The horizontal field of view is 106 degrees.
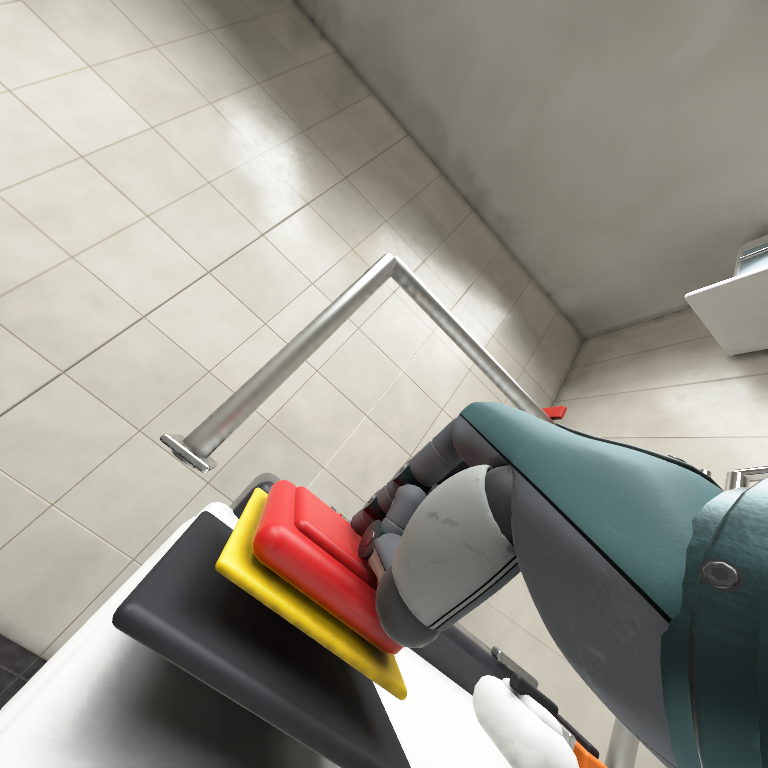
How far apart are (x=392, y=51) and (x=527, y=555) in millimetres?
2314

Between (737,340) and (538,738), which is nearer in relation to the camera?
(538,738)

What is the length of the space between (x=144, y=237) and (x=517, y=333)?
193.5cm

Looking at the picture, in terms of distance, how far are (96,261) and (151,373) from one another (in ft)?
1.51

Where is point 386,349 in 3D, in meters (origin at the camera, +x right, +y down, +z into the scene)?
(0.013, -0.174, 1.451)

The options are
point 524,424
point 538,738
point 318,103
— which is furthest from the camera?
point 318,103

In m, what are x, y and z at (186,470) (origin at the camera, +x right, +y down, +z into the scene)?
(-0.722, 0.316, 1.052)

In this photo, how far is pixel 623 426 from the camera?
4.417 ft

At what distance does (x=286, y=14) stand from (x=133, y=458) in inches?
94.26

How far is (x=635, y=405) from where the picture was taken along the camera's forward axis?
54.24 inches

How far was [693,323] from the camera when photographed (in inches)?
57.58

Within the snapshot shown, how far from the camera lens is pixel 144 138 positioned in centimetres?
120.0

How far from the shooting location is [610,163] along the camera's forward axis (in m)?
1.34

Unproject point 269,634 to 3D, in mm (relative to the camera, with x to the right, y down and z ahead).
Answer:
(-42, 91, 105)

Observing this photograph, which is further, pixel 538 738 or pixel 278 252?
pixel 278 252

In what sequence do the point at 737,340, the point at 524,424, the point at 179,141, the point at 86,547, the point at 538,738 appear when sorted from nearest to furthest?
the point at 524,424
the point at 538,738
the point at 86,547
the point at 737,340
the point at 179,141

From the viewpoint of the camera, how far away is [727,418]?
3.453 feet

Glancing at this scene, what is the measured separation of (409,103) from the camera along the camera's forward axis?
1.65 m

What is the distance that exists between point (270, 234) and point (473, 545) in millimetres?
1554

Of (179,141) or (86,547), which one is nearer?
(86,547)

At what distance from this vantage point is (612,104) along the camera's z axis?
120.8 cm

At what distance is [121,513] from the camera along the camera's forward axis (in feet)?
3.16

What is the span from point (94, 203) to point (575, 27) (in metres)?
1.98
